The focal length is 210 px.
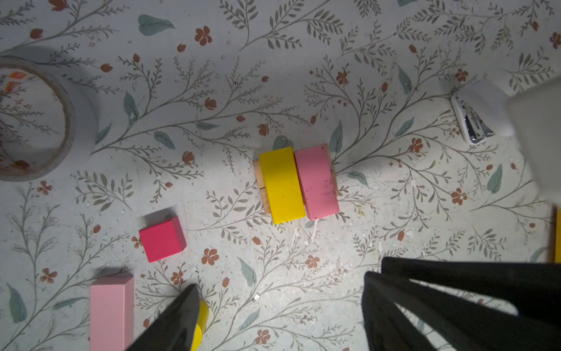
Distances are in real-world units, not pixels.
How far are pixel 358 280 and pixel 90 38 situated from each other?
1.127 feet

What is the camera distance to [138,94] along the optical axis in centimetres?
19.9

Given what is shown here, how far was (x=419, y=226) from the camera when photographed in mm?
236

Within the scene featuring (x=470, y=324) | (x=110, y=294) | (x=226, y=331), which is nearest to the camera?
(x=470, y=324)

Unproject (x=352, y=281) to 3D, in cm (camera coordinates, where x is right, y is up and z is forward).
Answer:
(7.8, -10.7, 22.9)

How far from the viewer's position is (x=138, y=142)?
200 mm

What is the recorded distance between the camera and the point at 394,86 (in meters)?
0.23

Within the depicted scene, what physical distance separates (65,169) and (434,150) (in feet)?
1.18

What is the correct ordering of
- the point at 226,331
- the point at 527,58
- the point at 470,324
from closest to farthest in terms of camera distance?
the point at 470,324 < the point at 226,331 < the point at 527,58

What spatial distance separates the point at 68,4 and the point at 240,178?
21.1 centimetres

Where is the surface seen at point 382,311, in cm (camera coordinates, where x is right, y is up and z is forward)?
(3.7, -4.6, 7.7)

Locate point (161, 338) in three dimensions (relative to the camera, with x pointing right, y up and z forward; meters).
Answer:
(-0.037, -0.048, 0.066)

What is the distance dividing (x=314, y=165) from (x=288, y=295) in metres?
0.13

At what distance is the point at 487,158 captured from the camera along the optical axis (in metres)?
0.24

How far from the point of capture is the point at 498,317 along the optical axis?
0.07 metres

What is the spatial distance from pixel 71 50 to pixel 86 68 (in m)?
0.02

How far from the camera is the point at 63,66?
19.1 centimetres

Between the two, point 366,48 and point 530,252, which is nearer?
point 366,48

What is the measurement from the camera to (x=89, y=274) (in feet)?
0.65

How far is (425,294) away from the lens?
0.10 meters

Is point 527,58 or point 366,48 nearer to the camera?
point 366,48

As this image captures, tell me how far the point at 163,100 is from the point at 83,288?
18.2 centimetres
